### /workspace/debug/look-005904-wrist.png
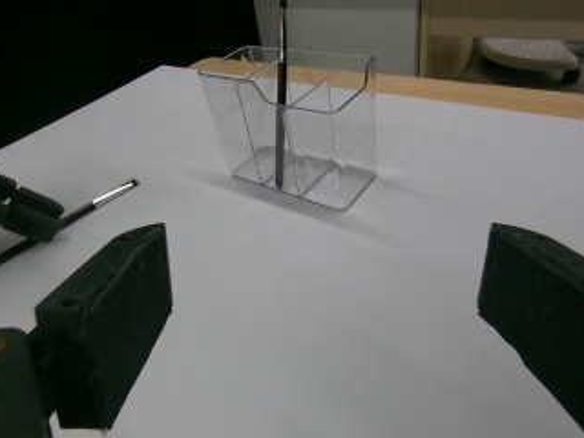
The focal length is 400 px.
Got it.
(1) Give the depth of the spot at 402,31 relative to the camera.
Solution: 141.8 cm.
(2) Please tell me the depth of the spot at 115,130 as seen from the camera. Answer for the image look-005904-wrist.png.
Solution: 50.1 cm.
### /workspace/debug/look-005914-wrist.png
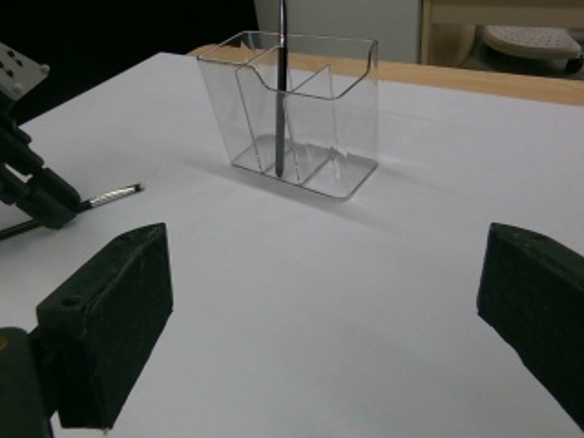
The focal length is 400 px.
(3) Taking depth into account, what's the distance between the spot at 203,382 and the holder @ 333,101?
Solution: 18.2 cm.
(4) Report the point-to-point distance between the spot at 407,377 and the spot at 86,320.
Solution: 17.7 cm.
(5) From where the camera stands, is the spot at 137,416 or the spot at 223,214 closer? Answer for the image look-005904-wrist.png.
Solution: The spot at 137,416.
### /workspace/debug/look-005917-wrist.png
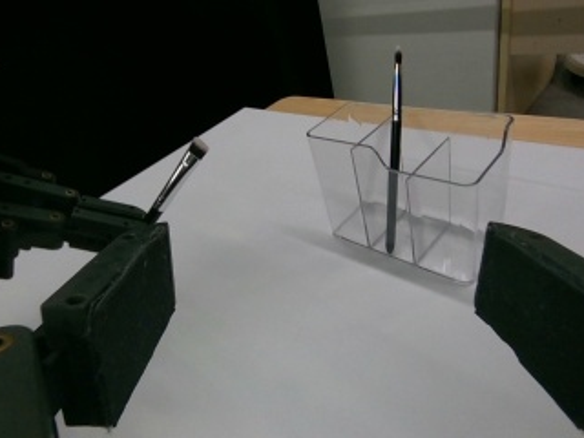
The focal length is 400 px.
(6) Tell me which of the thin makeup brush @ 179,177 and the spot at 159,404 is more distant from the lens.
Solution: The spot at 159,404.
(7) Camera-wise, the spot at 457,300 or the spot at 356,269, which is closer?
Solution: The spot at 457,300.
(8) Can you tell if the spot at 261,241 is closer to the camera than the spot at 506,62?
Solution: Yes.
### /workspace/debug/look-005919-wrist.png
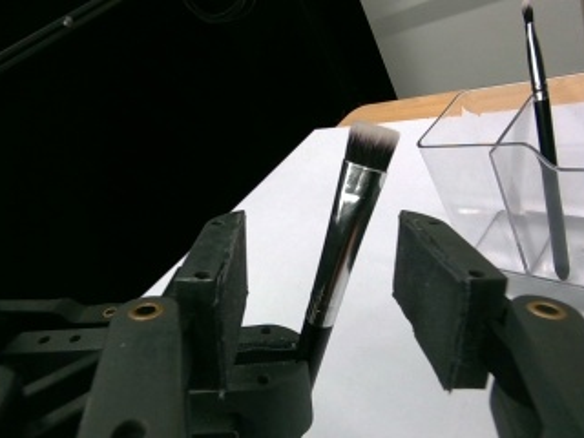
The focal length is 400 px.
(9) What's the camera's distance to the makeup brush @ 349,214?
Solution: 8.6 cm.
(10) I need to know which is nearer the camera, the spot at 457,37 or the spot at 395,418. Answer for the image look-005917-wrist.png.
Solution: The spot at 395,418.
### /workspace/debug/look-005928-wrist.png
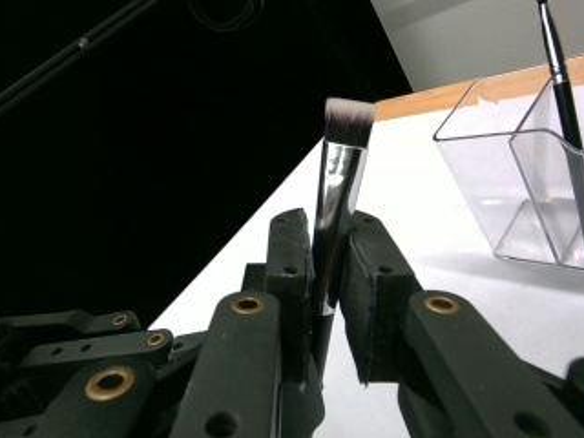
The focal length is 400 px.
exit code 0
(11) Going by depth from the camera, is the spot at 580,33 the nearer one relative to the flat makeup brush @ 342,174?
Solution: No.
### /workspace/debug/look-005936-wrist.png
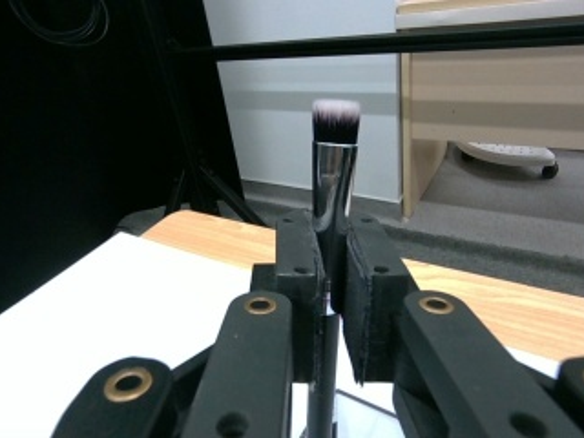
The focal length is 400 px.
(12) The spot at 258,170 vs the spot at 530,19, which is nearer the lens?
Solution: The spot at 530,19.
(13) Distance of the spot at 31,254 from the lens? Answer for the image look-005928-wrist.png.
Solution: 105.4 cm.
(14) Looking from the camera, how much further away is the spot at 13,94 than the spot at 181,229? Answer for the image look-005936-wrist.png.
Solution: 56.3 cm.
